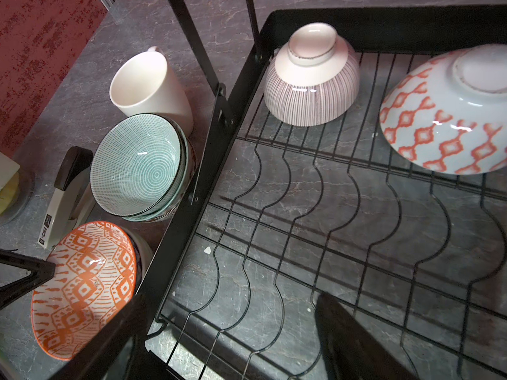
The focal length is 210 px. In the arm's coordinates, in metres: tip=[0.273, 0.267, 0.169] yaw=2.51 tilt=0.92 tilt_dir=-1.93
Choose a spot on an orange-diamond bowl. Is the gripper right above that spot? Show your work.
Orange-diamond bowl: at (461, 131)
Spot straight below the gripper: (274, 293)
Gap right in the image ≈ 0.168 m
Gap up in the image ≈ 0.113 m
Image right, in the arm's axes = (cos(yaw), sin(yaw)) = (cos(2.51), sin(2.51)) = (-0.807, 0.590)
Image up, in the arm's axes = (-sin(yaw), cos(yaw)) = (-0.590, -0.807)
Move = gap right × image right + gap up × image up = 0.168 × (-0.807, 0.590) + 0.113 × (-0.590, -0.807) = (-0.202, 0.008) m
New position = tip + move = (0.273, 0.267) + (-0.202, 0.008) = (0.071, 0.275) m
Length of the move = √((-0.202)² + 0.008²) = 0.202 m
Lined up (within 0.02 m)? 0.202 ≥ 0.02, so no
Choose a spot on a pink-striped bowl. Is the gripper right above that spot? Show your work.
Pink-striped bowl: at (313, 85)
Spot straight below the gripper: (274, 293)
Gap right in the image ≈ 0.067 m
Gap up in the image ≈ 0.189 m
Image right, in the arm's axes = (cos(yaw), sin(yaw)) = (cos(2.51), sin(2.51)) = (-0.807, 0.590)
Image up, in the arm's axes = (-sin(yaw), cos(yaw)) = (-0.590, -0.807)
Move = gap right × image right + gap up × image up = 0.067 × (-0.807, 0.590) + 0.189 × (-0.590, -0.807) = (-0.166, -0.113) m
New position = tip + move = (0.273, 0.267) + (-0.166, -0.113) = (0.107, 0.154) m
Length of the move = √((-0.166)² + (-0.113)²) = 0.201 m
Lined up (within 0.02 m)? 0.201 ≥ 0.02, so no
